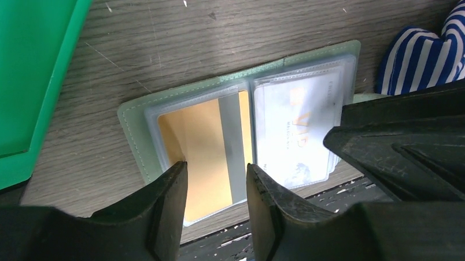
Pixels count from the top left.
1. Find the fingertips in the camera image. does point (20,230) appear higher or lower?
In the camera image, point (20,230) appears lower than the fingertips.
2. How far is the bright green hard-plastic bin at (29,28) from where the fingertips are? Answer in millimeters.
I estimate 106 mm.
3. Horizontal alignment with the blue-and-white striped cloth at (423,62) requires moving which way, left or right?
I'd say right.
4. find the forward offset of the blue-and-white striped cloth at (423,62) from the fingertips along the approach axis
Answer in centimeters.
Something like 6.1 cm.
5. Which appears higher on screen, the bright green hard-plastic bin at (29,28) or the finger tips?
In the 2D image, the bright green hard-plastic bin at (29,28) appears higher than the finger tips.
